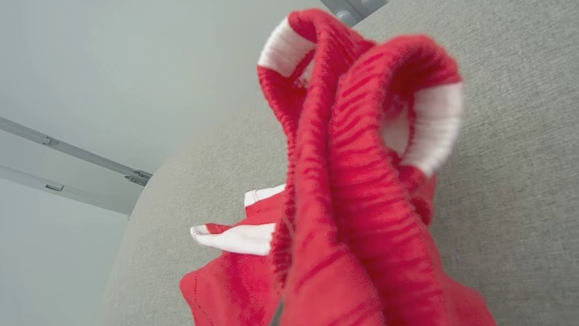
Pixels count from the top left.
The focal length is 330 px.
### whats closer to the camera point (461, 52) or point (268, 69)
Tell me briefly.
The closer one is point (268, 69).

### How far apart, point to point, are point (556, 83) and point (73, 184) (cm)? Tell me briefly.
About 134.2 centimeters apart.

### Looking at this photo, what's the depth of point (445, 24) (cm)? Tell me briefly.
23.1 centimeters.

